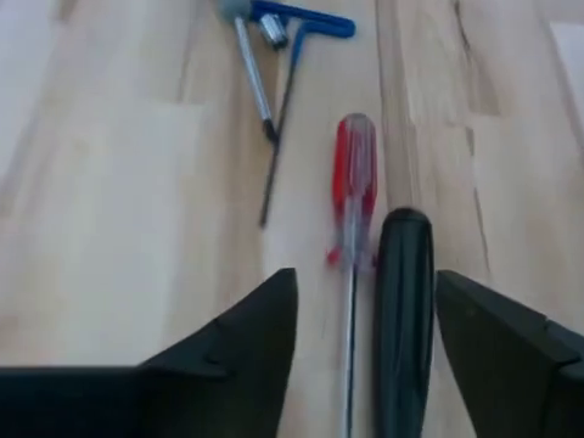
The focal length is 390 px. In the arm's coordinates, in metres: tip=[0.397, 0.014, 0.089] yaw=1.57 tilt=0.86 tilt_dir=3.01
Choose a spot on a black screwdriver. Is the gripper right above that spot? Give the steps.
Black screwdriver: pixel (405, 303)
Going straight down, the gripper lands at: (325, 349)
Gap right in the image ≈ 0.034 m
Gap up in the image ≈ 0.017 m
Image right, in the arm's axes = (cos(yaw), sin(yaw)) = (cos(1.57), sin(1.57)) = (0.001, 1.000)
Image up, in the arm's axes = (-sin(yaw), cos(yaw)) = (-1.000, 0.001)
Move = gap right × image right + gap up × image up = 0.034 × (0.001, 1.000) + 0.017 × (-1.000, 0.001) = (-0.017, 0.034) m
New position = tip + move = (0.397, 0.014) + (-0.017, 0.034) = (0.380, 0.048) m
Distance to move = √((-0.017)² + 0.034²) = 0.038 m
Lined up (within 0.02 m)? 0.038 ≥ 0.02, so no
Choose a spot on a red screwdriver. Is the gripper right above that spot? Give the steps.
Red screwdriver: pixel (352, 170)
Going straight down, the gripper lands at: (325, 349)
Gap right in the image ≈ 0.011 m
Gap up in the image ≈ 0.089 m
Image right, in the arm's axes = (cos(yaw), sin(yaw)) = (cos(1.57), sin(1.57)) = (0.001, 1.000)
Image up, in the arm's axes = (-sin(yaw), cos(yaw)) = (-1.000, 0.001)
Move = gap right × image right + gap up × image up = 0.011 × (0.001, 1.000) + 0.089 × (-1.000, 0.001) = (-0.089, 0.011) m
New position = tip + move = (0.397, 0.014) + (-0.089, 0.011) = (0.308, 0.025) m
Distance to move = √((-0.089)² + 0.011²) = 0.090 m
Lined up (within 0.02 m)? 0.090 ≥ 0.02, so no
